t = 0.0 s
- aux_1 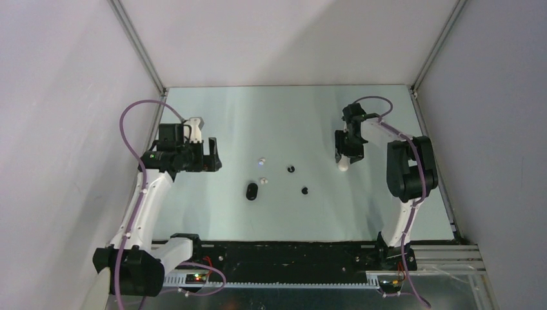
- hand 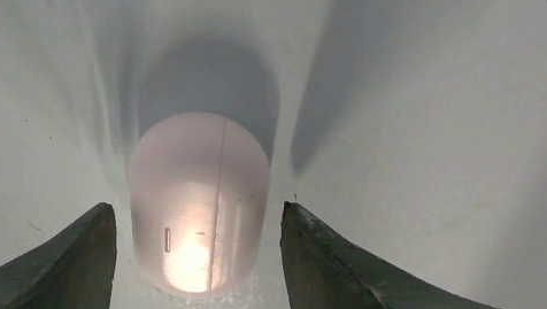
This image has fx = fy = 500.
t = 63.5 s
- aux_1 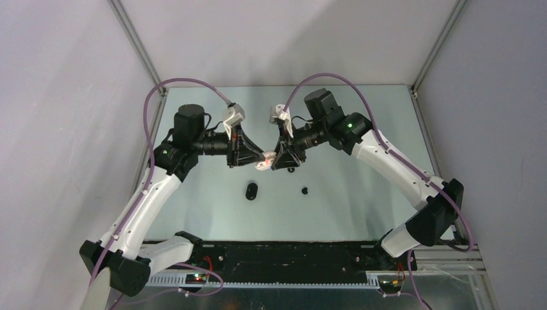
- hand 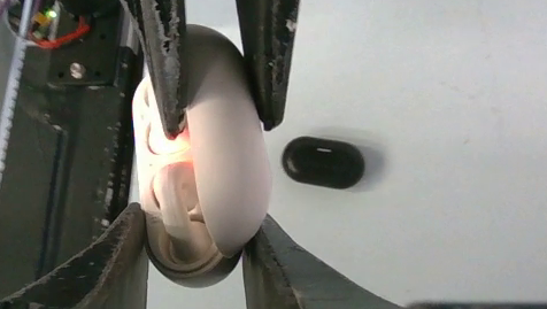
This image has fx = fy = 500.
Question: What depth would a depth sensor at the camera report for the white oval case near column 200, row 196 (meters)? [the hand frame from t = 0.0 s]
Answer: Approximately 0.111 metres.

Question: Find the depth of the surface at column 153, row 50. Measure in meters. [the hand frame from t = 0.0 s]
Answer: 0.129 metres, roughly.

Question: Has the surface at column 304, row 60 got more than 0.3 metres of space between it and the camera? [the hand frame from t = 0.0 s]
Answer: nope

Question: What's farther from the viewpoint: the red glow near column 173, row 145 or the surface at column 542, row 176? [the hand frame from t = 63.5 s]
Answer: The surface at column 542, row 176, it's more distant.

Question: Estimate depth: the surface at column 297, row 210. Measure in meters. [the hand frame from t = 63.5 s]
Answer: Approximately 0.422 metres.

